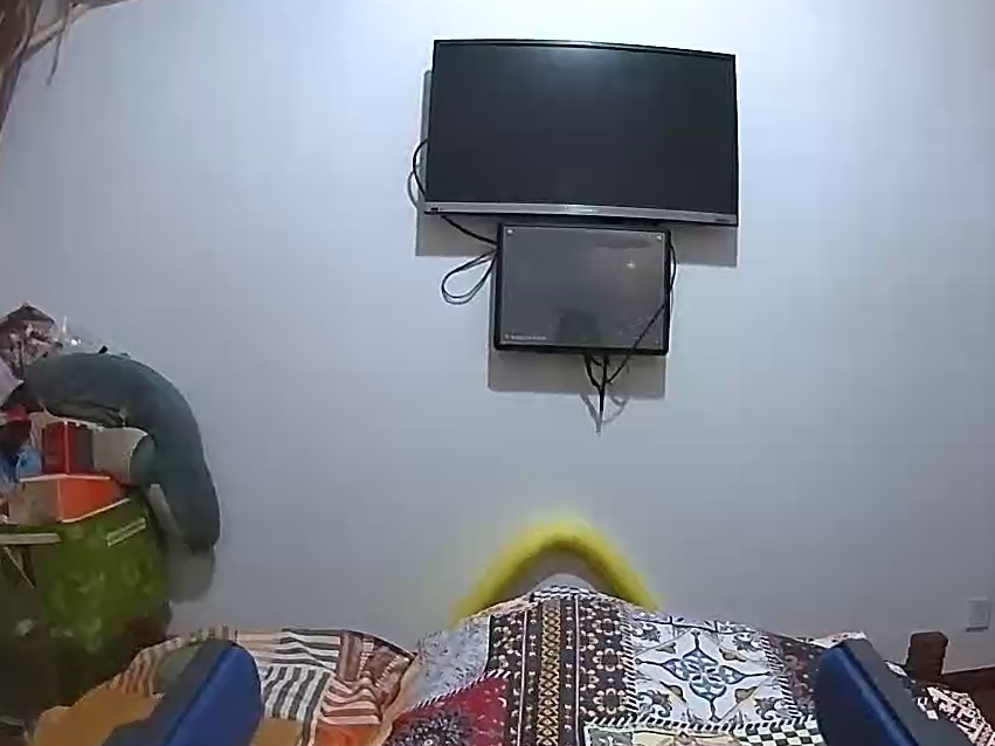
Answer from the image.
<question>Check whether the width of the smaller dark screen is under 0.24 m. Reply YES or NO.</question>
<answer>NO</answer>
<question>What's the straight distance from the black flat television at pixel (582, 131) over to the smaller dark screen at pixel (585, 285) in metres? Digits only.</question>
<answer>0.36</answer>
